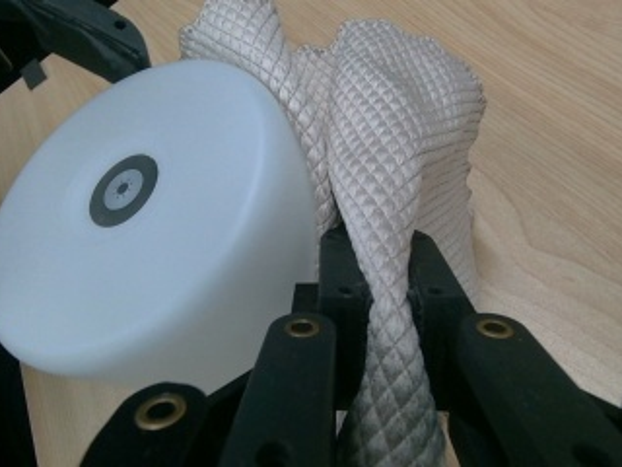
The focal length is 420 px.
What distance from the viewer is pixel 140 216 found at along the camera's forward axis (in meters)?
0.093

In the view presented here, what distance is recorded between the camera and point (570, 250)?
166mm

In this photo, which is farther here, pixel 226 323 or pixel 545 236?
pixel 545 236

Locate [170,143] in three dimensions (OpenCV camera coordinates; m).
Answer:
(-0.028, -0.018, 0.087)

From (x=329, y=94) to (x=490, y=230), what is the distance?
11.9 cm

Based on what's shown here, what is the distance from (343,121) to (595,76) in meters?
0.176

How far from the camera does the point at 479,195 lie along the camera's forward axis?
0.632ft

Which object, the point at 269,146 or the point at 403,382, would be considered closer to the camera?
the point at 403,382

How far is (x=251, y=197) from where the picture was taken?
87 millimetres

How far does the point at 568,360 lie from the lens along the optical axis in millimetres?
150

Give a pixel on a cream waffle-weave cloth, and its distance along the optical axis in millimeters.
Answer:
(391,146), 88 millimeters

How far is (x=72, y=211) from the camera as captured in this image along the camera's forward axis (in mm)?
102

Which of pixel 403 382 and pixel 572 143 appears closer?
pixel 403 382

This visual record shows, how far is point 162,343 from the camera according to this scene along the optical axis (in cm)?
8.4

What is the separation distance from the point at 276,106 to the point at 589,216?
150 mm

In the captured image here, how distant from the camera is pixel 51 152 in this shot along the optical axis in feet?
0.345

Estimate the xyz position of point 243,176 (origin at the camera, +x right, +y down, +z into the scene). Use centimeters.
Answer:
(-1.4, -1.2, 8.9)

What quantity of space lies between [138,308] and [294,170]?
0.132 ft
